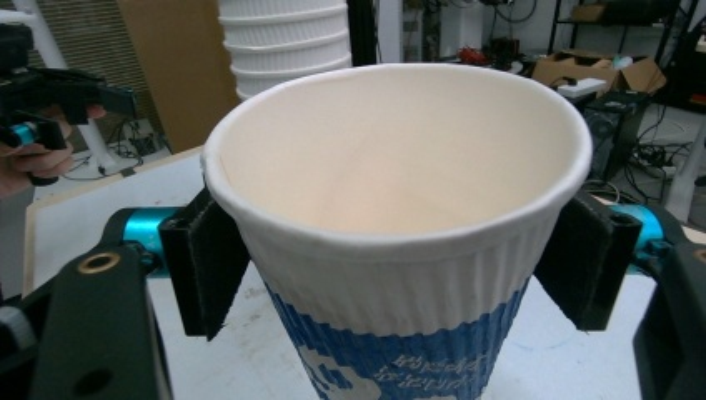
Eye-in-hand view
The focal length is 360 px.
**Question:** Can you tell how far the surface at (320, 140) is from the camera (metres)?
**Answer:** It's 0.100 m away.

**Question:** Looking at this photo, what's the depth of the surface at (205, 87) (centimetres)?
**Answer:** About 185.0 cm.

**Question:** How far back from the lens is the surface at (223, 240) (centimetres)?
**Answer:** The depth is 8.5 cm.

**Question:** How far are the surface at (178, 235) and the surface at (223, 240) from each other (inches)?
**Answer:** Just about 0.5 in.

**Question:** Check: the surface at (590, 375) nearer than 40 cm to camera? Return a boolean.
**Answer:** true

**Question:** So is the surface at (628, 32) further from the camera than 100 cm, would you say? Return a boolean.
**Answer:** true

